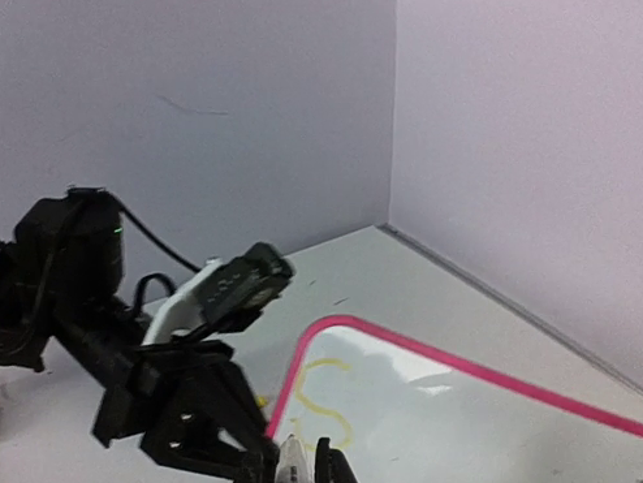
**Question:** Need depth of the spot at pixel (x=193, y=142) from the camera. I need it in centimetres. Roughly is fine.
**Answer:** 60 cm

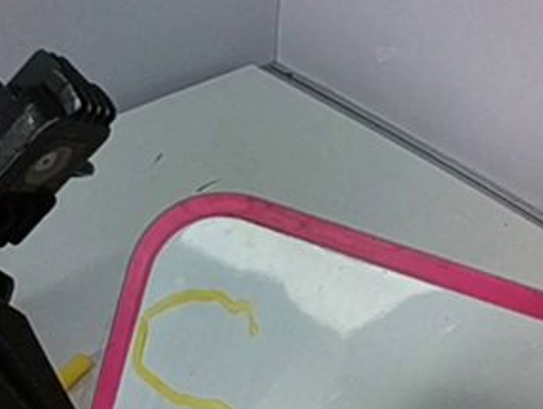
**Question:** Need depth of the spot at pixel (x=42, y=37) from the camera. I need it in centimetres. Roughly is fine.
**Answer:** 58 cm

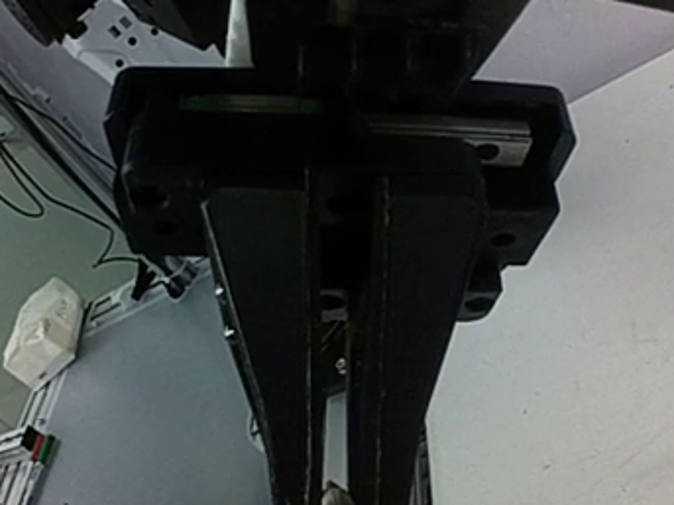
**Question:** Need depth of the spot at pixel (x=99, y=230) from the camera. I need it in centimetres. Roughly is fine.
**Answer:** 100 cm

